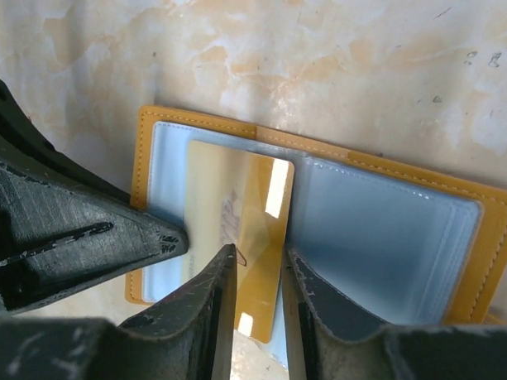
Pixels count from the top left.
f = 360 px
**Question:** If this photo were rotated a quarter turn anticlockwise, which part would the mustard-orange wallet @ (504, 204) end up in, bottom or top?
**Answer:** top

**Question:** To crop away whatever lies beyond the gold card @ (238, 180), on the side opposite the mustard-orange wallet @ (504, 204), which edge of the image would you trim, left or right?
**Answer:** left

